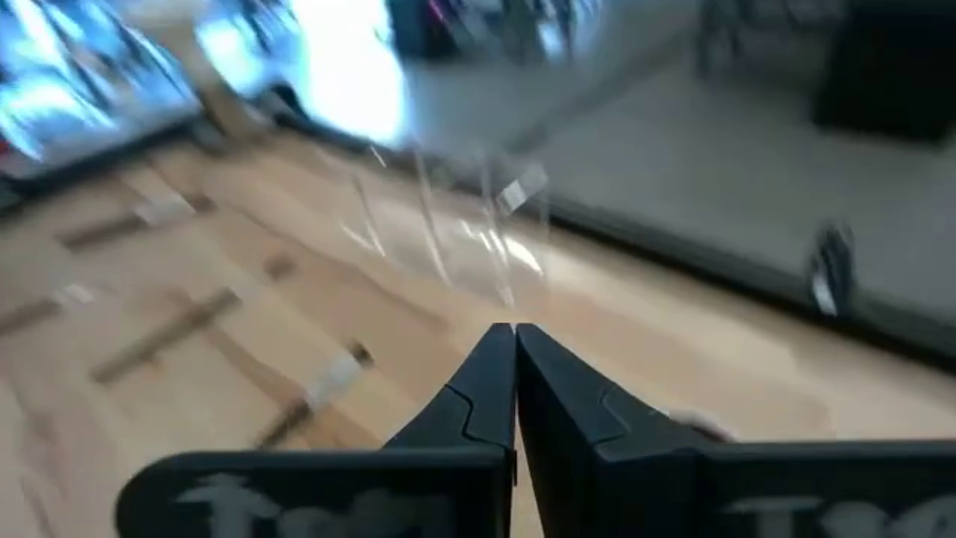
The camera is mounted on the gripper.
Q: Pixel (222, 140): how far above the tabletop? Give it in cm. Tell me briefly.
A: Its height is 1.6 centimetres.
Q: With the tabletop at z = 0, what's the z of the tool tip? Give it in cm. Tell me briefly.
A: The tips are 15.6 centimetres up.
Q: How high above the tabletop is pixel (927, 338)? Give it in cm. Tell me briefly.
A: It's 1.6 centimetres up.
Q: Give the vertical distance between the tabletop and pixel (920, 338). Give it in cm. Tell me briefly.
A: Its height is 1.6 centimetres.
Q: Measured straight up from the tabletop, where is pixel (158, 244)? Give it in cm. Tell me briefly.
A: Its height is 0.0 centimetres.
